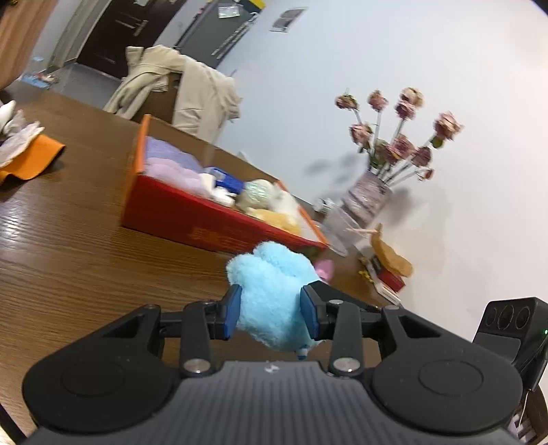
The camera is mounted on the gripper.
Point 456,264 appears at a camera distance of 0.653 metres.
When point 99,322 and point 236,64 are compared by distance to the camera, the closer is point 99,322.
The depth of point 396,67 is 0.934 metres.
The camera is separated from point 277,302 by 0.145 metres.
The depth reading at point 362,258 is 0.801 metres.
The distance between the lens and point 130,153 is 0.379 metres.
